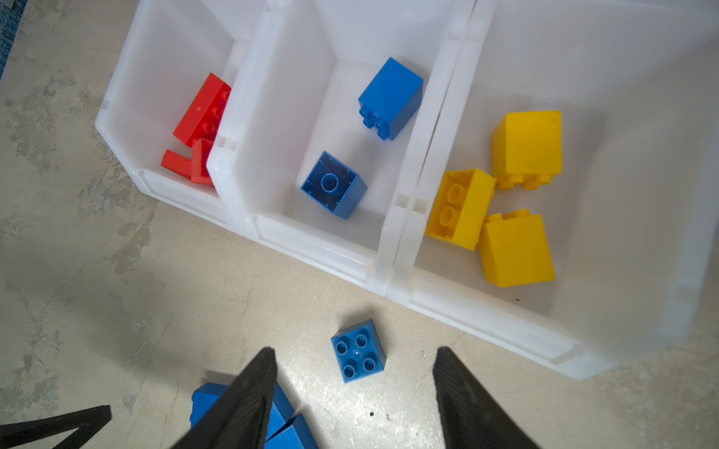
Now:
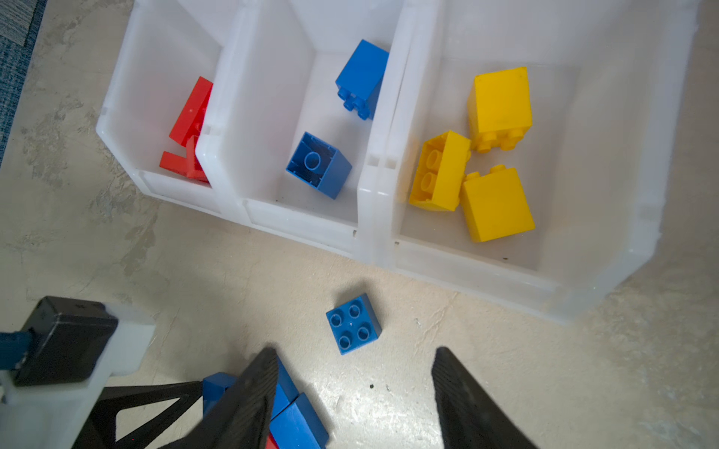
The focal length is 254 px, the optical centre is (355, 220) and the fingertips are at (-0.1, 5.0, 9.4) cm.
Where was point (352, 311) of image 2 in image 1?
[359, 340]
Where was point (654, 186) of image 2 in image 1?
[693, 268]
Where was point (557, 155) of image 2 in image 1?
[580, 201]
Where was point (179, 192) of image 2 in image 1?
[182, 196]
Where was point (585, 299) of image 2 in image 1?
[605, 363]
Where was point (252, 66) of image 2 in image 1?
[274, 76]
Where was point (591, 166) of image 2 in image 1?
[620, 225]
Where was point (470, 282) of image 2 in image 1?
[486, 328]
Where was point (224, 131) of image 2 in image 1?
[240, 146]
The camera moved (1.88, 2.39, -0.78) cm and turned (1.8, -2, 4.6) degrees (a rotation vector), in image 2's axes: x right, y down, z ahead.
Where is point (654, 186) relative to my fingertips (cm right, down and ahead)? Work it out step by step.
Match in image 1: (693, 268)
Lens distortion: small
With the camera's turn undone = (693, 268) rotated by (-1.8, 2, -4.6) degrees = (724, 250)
Shift in x = 724 - 654 = 70 px
Pixels from centre = 724 - 355 = 369 px
Depth = (focal length · move right - pixels from centre · move ahead) / shift = (254 · 1.88 - 369 · (-0.78)) / 70 = (477.52 - (-287.82)) / 70 = 765.34 / 70 = 10.9 cm
Right of the camera = (x - centre x) · depth / focal length = (654 - 355) · 10.9 / 254 = 12.8 cm
Down from the camera = (y - centre y) · depth / focal length = (186 - 220) · 10.9 / 254 = -1.5 cm
Offset = (right, down, depth) - fingertips = (12.8, -1.5, 10.9) - (-0.1, 5.0, 9.4) = (12.9, -6.5, 1.5) cm
Is that point where the fingertips would close? no
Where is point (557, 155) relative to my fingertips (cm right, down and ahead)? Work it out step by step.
Match in image 1: (580, 201)
Lens distortion: small
With the camera's turn undone = (580, 201) rotated by (-1.8, 2, -4.6) degrees = (594, 190)
Shift in x = 594 - 557 = 37 px
Pixels from centre = 594 - 355 = 239 px
Depth = (focal length · move right - pixels from centre · move ahead) / shift = (254 · 1.88 - 239 · (-0.78)) / 37 = (477.52 - (-186.42)) / 37 = 663.94 / 37 = 17.9 cm
Right of the camera ≈ 14.3 cm
Down from the camera ≈ -4.3 cm
Offset = (right, down, depth) - fingertips = (14.3, -4.3, 17.9) - (-0.1, 5.0, 9.4) = (14.4, -9.3, 8.5) cm
Is that point where the fingertips would close? no
